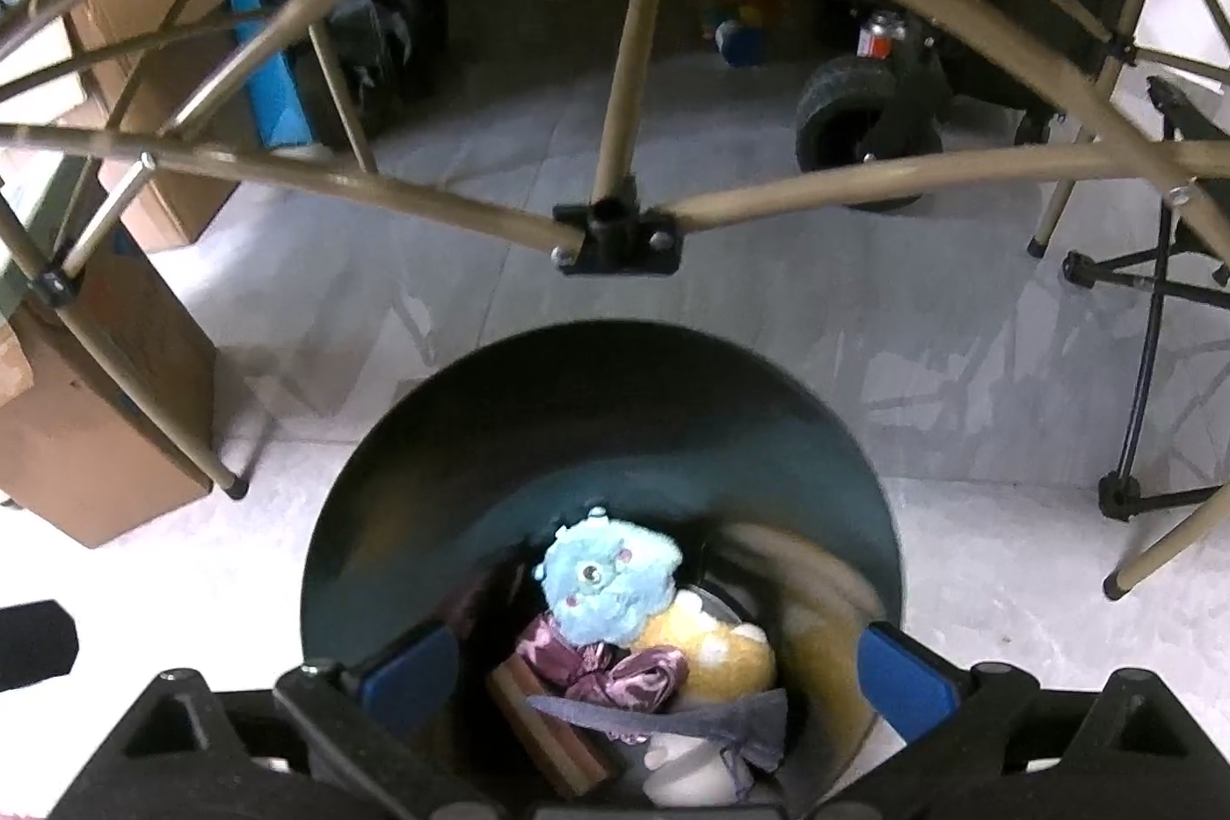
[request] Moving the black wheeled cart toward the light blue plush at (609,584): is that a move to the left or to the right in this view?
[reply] left
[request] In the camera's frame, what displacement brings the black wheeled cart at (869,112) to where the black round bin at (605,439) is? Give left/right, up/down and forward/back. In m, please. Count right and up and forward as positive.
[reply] (-0.254, -0.372, -0.255)
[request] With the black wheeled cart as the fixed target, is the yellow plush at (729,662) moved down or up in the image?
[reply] up
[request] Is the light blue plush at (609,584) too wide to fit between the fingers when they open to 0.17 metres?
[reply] no
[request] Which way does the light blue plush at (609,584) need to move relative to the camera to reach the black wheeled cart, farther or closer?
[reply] farther
